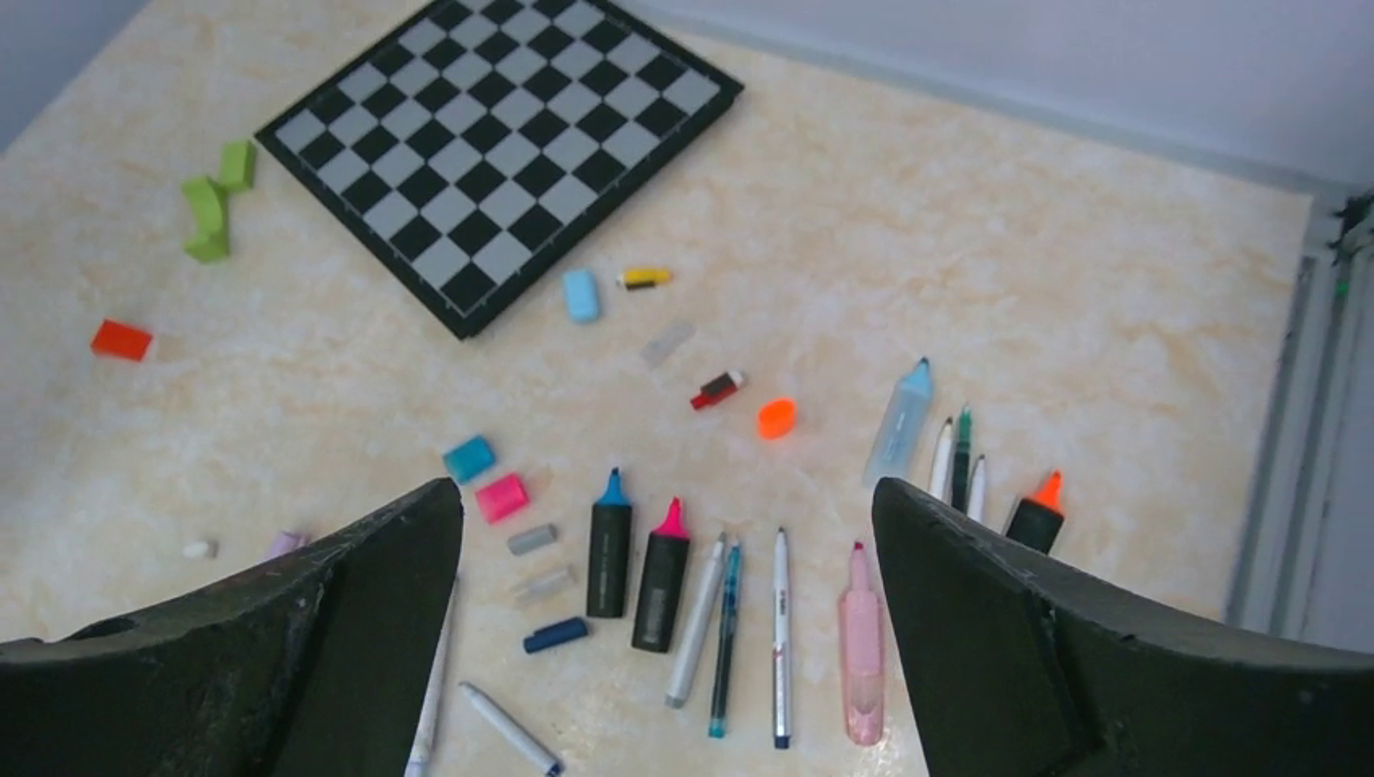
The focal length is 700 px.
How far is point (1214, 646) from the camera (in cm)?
6.4
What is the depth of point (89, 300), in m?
0.61
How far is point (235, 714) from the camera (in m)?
0.07
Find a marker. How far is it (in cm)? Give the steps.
Pixel: (689, 651)
Endpoints: (674, 708), (721, 533)
Size in the image = sqrt((721 - 674)^2 + (708 - 533)^2) = 181 px
Physical size: about 11.1 cm
Distance from the camera = focal length * physical size / size in the image = 700 * 11.1 / 181 = 42.9 cm
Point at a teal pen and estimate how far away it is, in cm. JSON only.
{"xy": [731, 565], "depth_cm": 45.7}
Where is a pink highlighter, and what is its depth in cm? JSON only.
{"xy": [861, 615], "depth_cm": 43.3}
